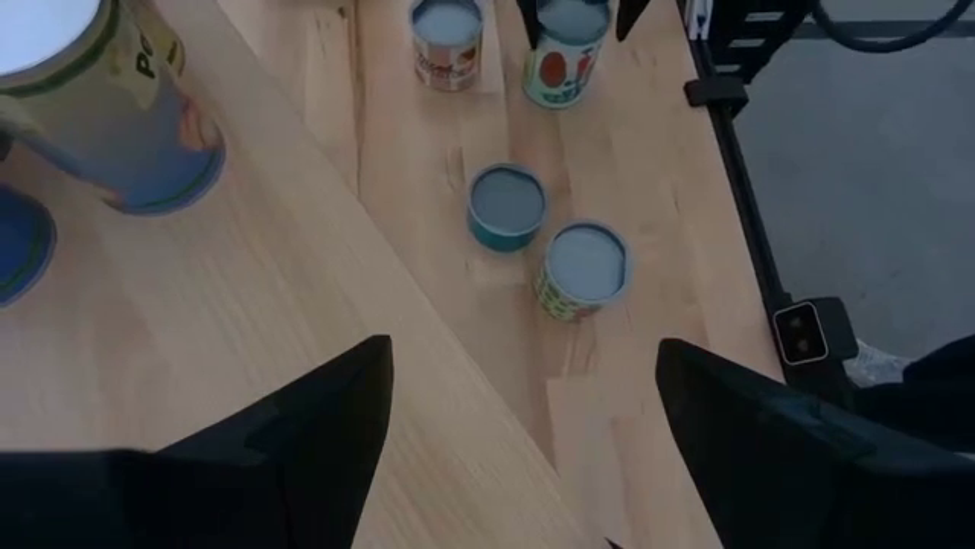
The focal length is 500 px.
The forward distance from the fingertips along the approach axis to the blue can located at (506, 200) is 30.2 centimeters.
